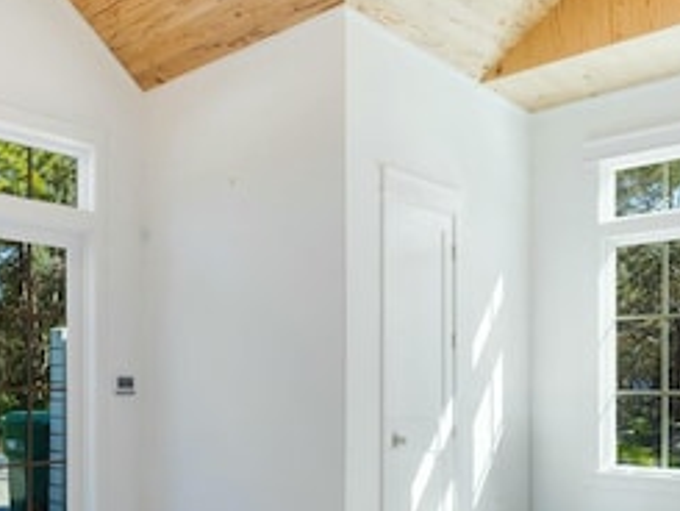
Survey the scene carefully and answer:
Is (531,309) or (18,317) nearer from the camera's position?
(18,317)

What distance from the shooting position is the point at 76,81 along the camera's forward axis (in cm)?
532

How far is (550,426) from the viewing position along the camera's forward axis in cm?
619

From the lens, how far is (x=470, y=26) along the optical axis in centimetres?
543

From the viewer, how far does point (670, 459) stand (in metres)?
5.82

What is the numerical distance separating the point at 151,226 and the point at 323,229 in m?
1.51

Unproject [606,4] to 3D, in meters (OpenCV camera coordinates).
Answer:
(1.54, -1.48, 5.50)

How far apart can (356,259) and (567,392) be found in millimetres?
2362

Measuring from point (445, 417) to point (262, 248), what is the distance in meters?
1.67

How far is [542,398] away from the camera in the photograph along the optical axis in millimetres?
6254

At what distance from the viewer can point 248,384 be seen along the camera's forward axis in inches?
192

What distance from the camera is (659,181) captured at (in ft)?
20.1

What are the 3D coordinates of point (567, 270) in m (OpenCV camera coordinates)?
(1.58, 0.15, 6.28)

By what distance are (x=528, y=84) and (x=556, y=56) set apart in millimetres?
405

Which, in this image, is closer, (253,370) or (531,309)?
(253,370)

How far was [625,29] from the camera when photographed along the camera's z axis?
5.39 metres

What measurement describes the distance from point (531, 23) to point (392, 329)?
226 centimetres

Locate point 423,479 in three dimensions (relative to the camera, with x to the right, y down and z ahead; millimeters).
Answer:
(491, 1426, 5090)

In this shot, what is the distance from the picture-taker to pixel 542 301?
6.35 meters

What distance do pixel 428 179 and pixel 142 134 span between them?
2.03 m
